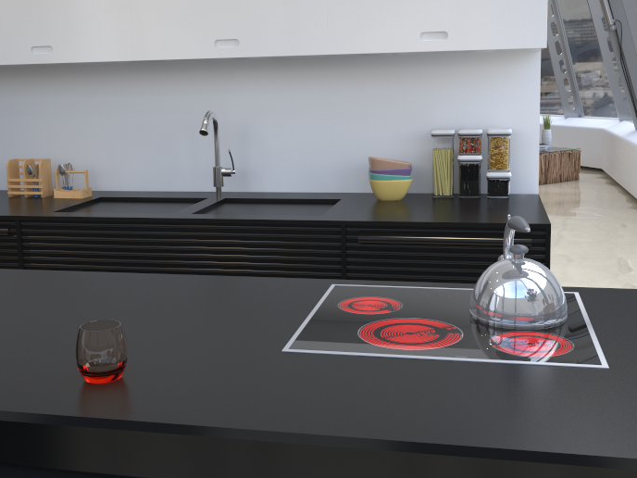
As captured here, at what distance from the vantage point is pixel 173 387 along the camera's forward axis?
1.52m

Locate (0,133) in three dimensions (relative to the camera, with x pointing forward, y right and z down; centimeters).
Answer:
(439, -172, -57)

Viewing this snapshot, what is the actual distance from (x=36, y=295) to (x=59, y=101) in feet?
7.69

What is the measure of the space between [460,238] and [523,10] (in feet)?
3.38

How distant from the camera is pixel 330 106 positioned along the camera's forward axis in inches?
158

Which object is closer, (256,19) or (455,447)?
(455,447)

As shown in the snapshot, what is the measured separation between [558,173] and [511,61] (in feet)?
24.1

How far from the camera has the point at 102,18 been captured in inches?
149

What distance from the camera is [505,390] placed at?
148cm

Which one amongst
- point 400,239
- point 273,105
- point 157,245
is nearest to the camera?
point 400,239

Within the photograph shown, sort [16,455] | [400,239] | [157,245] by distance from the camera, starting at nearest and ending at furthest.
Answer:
1. [16,455]
2. [400,239]
3. [157,245]

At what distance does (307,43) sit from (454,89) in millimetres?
749

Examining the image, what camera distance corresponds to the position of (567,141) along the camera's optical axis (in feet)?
41.0

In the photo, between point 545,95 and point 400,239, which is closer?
point 400,239

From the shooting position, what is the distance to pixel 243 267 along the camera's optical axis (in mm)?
3394

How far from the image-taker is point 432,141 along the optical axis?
3.78m

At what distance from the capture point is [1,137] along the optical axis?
4393 millimetres

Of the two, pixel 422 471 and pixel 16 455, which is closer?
pixel 422 471

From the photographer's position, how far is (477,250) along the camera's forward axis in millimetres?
3188

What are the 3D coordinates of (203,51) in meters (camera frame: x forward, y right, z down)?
(3.72, -0.53, -0.86)

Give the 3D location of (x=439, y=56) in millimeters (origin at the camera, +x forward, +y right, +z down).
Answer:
(3853, 570, -859)

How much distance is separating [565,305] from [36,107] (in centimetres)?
330

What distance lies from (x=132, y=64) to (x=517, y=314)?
291 centimetres
